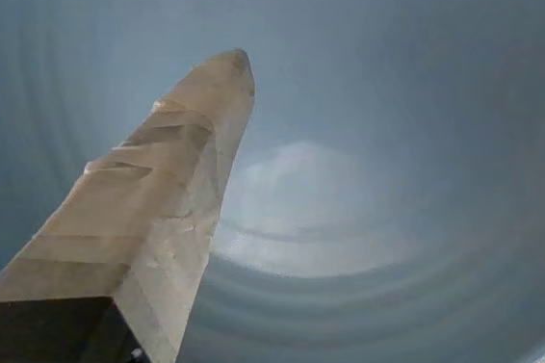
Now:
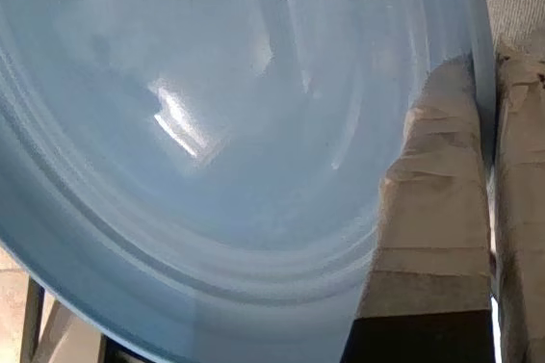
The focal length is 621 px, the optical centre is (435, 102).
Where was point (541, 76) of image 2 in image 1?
on the gripper
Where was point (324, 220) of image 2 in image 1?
out of view
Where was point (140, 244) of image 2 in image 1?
out of view
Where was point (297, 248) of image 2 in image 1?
out of view
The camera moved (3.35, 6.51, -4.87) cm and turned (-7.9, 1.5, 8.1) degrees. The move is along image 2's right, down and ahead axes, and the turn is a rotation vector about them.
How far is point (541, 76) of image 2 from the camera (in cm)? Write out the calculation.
In image 1: it moves with the camera, so can't triangulate
Depth ≈ 11.6 cm
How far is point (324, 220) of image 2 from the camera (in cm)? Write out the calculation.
In image 1: out of view, so can't triangulate
Depth ≈ 17.2 cm
